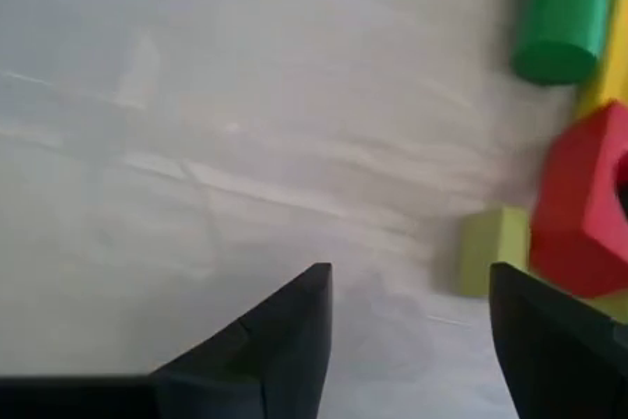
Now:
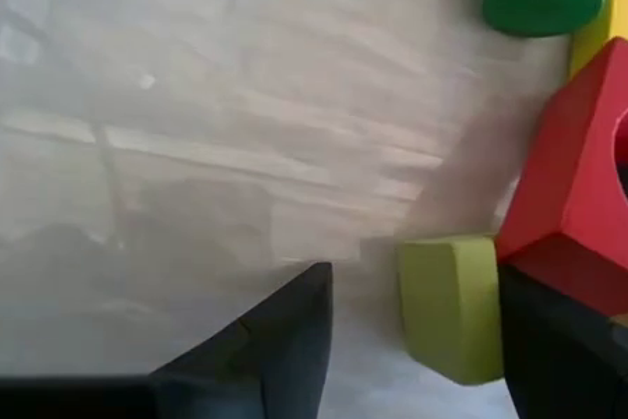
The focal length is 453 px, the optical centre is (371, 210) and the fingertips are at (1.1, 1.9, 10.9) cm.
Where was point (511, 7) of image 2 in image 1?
[534, 64]
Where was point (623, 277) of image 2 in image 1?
[615, 261]
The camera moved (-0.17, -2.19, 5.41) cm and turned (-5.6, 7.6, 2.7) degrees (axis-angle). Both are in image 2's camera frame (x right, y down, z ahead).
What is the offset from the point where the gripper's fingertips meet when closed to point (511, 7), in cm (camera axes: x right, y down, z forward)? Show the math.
Match in image 1: (534, 64)
Lens distortion: small
Without the rotation = (534, 64) rotated by (5.6, -7.6, -2.7) degrees = (466, 14)
Disparity in x = 466 - 511 = -45 px
Pixels from centre = 466 - 371 = 95 px
Depth = (focal length · move right - pixels from centre · move ahead) / disparity = (453 · (-0.17) - 95 · 5.41) / (-45) = (-77.01 - 513.95) / (-45) = -590.96 / (-45) = 13.1 cm
Right of the camera = (x - centre x) · depth / focal length = (511 - 371) · 13.1 / 453 = 4.0 cm
Down from the camera = (y - centre y) · depth / focal length = (7 - 210) · 13.1 / 453 = -5.9 cm
From the fingertips = (right, down, depth) - fingertips = (4.0, -5.9, 13.1) - (1.1, 1.9, 10.9) = (2.9, -7.8, 2.2) cm
Between the fingers? no
